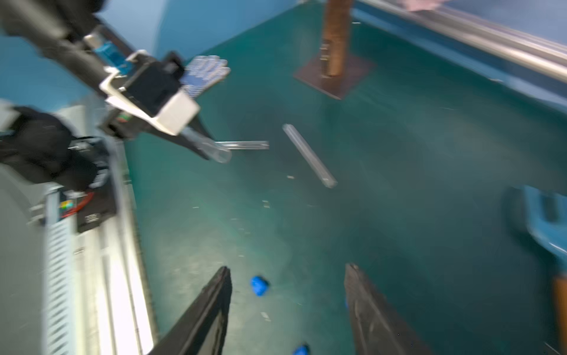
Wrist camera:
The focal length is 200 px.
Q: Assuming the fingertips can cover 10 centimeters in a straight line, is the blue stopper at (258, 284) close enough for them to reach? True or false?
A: False.
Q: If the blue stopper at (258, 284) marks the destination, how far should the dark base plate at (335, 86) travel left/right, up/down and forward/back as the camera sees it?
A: Left 15.3 centimeters, down 32.1 centimeters, back 18.4 centimeters.
